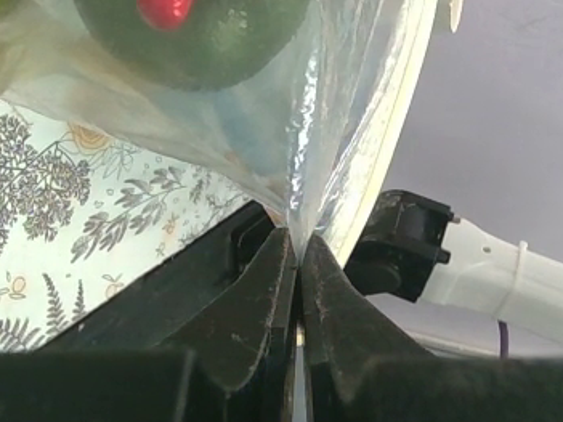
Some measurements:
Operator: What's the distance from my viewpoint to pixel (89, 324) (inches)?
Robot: Around 13.6 in.
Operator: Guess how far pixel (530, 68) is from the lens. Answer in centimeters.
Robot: The camera is 72.8 cm from pixel (530, 68).
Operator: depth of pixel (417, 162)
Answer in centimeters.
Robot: It's 82.3 cm away.
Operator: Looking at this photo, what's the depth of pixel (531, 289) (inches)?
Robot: Roughly 19.5 in.
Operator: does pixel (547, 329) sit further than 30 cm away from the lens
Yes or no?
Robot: Yes.
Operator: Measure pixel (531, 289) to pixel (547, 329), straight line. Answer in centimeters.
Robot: ~3.6 cm
